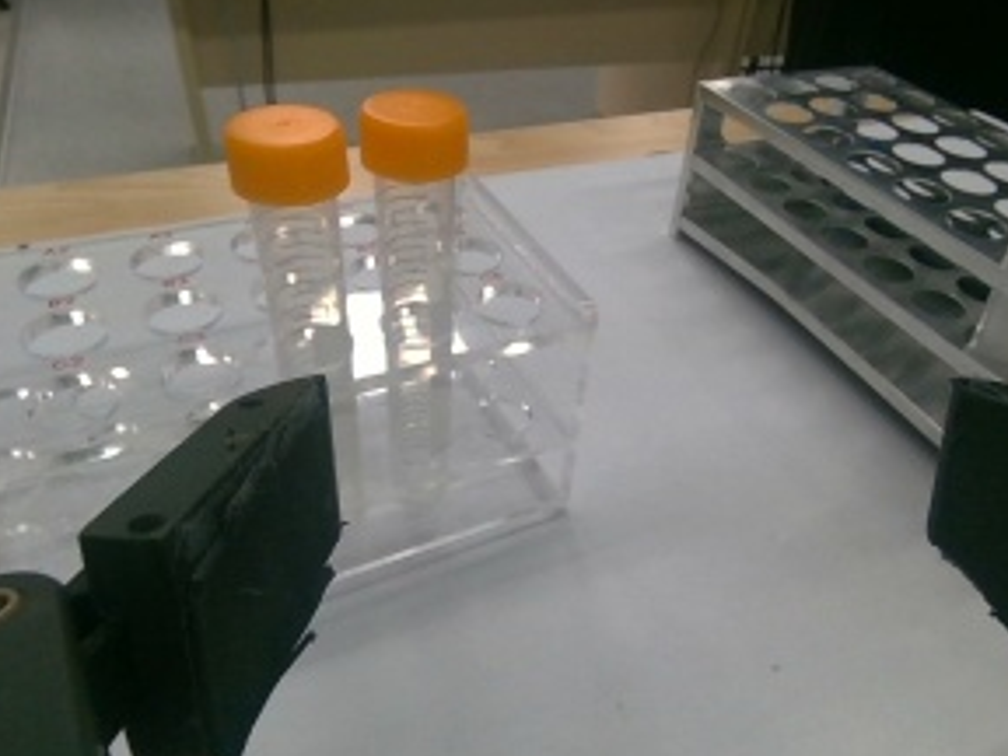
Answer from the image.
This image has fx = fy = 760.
Prompt: Estimate the orange cap at [285, 138]'s real width, not how big it looks in the image. [cm] Roughly is fine. Format: JSON
Response: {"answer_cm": 2}

